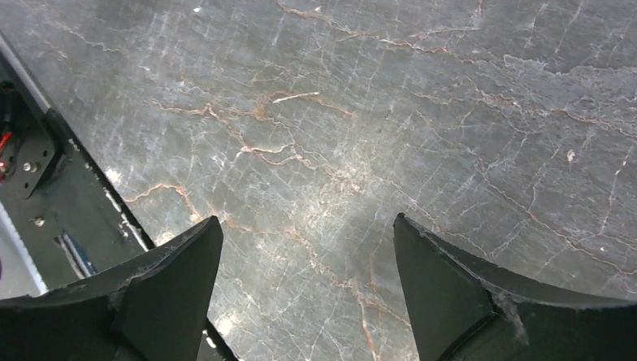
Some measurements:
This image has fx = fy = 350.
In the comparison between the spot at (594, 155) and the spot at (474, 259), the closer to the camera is the spot at (474, 259).
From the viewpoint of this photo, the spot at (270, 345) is 0.23 metres away.
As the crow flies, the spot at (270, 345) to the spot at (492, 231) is 0.15 metres.
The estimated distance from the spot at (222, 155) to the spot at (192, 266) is 0.15 metres.
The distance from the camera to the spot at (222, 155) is 0.25 metres.
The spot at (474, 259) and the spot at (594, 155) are 0.12 metres apart.
